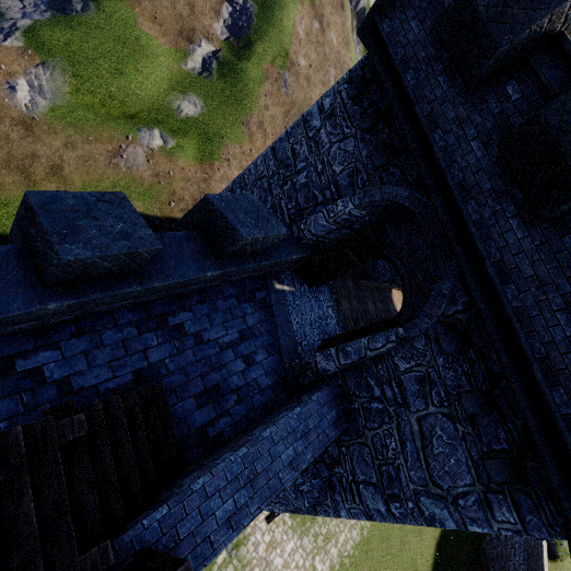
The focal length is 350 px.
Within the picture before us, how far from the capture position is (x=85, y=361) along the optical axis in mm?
5625

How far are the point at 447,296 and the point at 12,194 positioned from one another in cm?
1856

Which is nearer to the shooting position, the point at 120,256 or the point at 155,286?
the point at 120,256

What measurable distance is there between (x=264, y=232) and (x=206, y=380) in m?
3.13

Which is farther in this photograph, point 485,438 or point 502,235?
point 485,438

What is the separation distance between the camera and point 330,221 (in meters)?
8.36

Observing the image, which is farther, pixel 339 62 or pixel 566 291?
pixel 339 62

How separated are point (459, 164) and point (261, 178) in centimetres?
587

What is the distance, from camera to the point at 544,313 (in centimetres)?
511

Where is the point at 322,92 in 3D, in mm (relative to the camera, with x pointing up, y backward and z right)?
(19767, -34806, 3680)

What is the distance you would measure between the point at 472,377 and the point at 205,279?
5.07m

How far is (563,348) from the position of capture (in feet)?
16.2

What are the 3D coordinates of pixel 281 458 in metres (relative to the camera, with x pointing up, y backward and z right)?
(-3.04, -6.36, -0.08)

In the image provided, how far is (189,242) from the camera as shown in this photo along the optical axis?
6591 millimetres

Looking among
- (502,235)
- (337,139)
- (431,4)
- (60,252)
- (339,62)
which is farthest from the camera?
(339,62)

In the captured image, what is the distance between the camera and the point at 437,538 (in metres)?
25.8

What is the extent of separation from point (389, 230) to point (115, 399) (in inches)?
270

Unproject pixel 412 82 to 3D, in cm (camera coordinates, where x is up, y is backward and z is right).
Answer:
(393, -664, 244)

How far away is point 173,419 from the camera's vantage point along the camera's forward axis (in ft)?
20.6

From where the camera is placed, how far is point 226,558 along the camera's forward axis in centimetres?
1544

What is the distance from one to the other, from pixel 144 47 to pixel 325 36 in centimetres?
2204

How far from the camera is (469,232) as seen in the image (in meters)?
5.79

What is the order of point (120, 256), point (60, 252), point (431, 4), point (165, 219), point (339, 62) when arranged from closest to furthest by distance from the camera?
1. point (60, 252)
2. point (120, 256)
3. point (431, 4)
4. point (165, 219)
5. point (339, 62)
